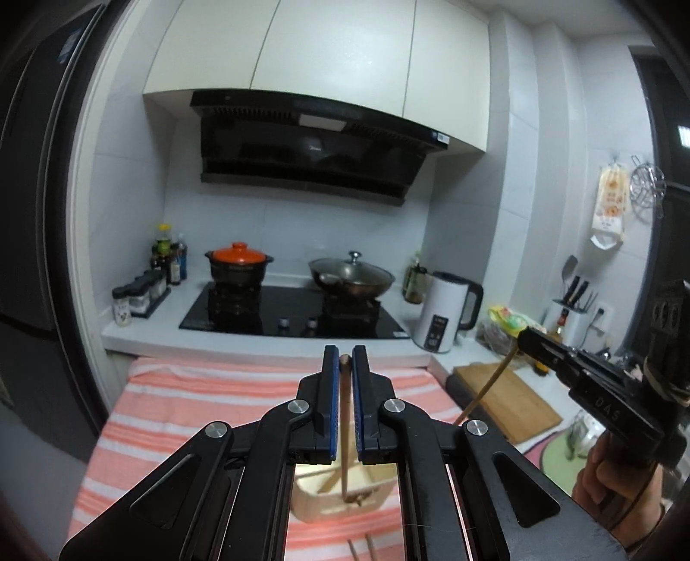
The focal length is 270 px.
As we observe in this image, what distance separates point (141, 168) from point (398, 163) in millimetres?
995

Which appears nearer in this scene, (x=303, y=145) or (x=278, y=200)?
(x=303, y=145)

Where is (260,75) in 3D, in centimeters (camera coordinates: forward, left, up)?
(60.0, 25.0, 64.4)

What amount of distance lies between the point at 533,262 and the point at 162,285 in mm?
1434

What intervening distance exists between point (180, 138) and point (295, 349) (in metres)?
1.037

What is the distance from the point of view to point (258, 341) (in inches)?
28.51

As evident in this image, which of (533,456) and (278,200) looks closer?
(533,456)

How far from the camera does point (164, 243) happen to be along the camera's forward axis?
90.2cm

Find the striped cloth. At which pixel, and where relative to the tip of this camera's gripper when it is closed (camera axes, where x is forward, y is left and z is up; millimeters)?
[181,414], offset (325, 352, -248)

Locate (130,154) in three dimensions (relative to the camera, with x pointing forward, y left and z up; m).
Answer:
(0.577, 0.683, 0.423)

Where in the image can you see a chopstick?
(345,427)

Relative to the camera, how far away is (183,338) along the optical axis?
645 mm

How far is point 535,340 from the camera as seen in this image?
0.503 feet

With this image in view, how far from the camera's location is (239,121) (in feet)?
2.511

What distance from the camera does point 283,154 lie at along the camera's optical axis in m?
0.904

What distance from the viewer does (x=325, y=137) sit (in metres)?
0.881

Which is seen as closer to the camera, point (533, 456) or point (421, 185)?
point (533, 456)

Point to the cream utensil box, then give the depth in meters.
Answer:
(311, 502), 0.271 meters

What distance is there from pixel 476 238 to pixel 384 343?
1.796 feet

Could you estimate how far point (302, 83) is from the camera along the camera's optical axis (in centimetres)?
64.2
